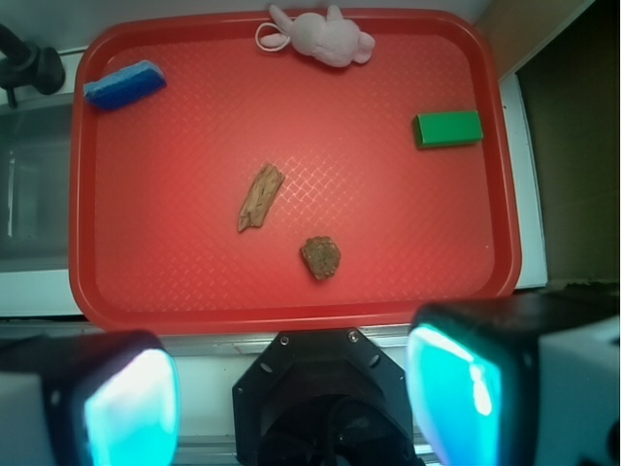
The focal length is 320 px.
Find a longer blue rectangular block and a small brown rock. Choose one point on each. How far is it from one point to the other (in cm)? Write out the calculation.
Longer blue rectangular block: at (124, 85), depth: about 28.8 cm
Small brown rock: at (320, 257), depth: about 28.2 cm
Offset across the image: about 24.2 cm
Depth offset = 28.8 - 28.2 = 0.6 cm
Total distance = sqrt(offset across the image^2 + depth offset^2) = sqrt(24.2^2 + 0.6^2) = 24.2 cm
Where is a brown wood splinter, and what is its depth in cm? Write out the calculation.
Pixel: (259, 198)
Opposite edges: (244, 230), (275, 167)
Apparent size = sqrt((275 - 244)^2 + (230 - 167)^2) = 70 px
Actual size: about 6.5 cm
Depth = focal length * actual size / apparent size = 320 * 6.5 / 70 = 29.7 cm
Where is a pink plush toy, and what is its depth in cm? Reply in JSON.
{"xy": [326, 36], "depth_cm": 28.3}
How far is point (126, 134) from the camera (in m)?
0.302
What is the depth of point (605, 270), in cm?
24.2
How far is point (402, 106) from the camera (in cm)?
30.9
